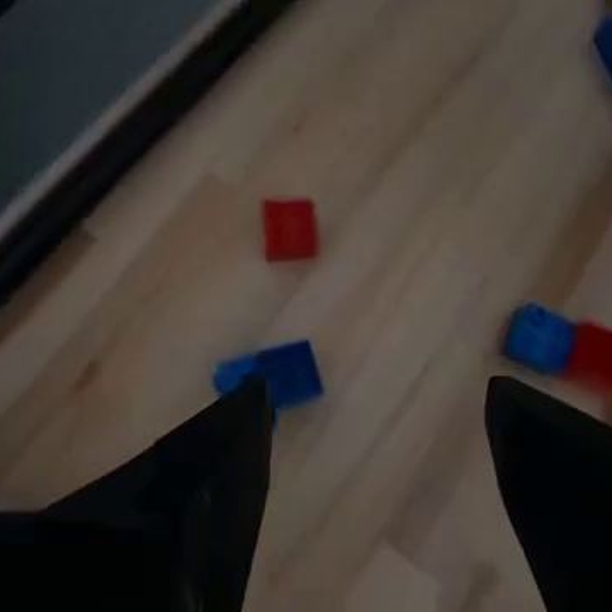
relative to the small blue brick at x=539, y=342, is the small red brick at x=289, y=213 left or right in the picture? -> left
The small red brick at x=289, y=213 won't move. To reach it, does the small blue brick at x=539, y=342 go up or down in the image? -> up
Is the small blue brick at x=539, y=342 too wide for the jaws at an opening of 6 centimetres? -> no
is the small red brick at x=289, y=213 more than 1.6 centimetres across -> yes
